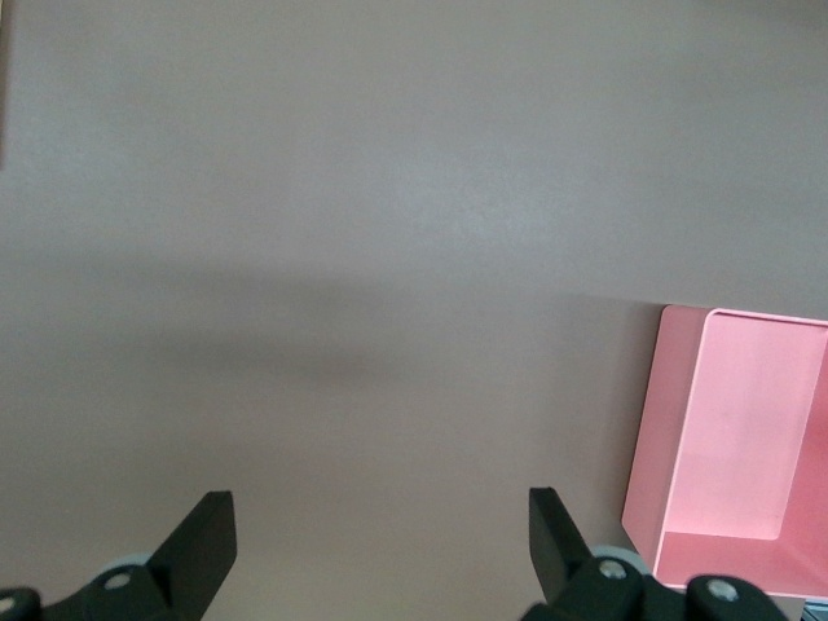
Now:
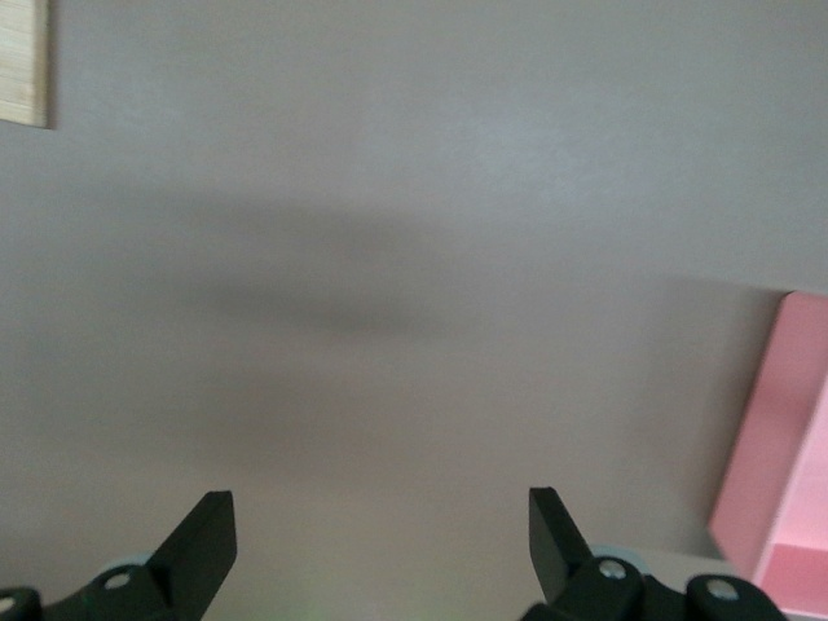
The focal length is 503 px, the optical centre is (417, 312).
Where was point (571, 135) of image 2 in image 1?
[476, 175]
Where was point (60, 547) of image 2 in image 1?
out of view
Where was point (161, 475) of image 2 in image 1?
[97, 504]
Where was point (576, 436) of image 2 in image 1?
[497, 443]
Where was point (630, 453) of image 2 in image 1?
[546, 456]
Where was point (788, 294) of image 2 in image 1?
[665, 307]
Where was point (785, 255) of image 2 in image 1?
[660, 274]
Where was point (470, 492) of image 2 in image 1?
[403, 502]
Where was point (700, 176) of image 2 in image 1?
[585, 209]
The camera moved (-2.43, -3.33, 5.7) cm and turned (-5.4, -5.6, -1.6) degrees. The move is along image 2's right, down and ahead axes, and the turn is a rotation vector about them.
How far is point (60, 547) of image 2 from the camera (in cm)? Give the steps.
In image 1: out of view, so can't triangulate
Depth by eye: about 65.1 cm
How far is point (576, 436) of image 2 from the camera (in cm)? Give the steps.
In image 1: (497, 443)
Lens distortion: small
With the camera's turn undone = (497, 443) rotated by (5.4, 5.6, 1.6) degrees = (543, 398)
Disparity in y = 398 - 436 = -38 px
Pixels from centre = 398 - 312 = 86 px
Depth = (focal length * move down - pixels from centre * move ahead) / disparity = (503 * (-3.33) - 86 * 5.7) / (-38) = (-1674.99 - 490.2) / (-38) = -2165.19 / (-38) = 57.0 cm
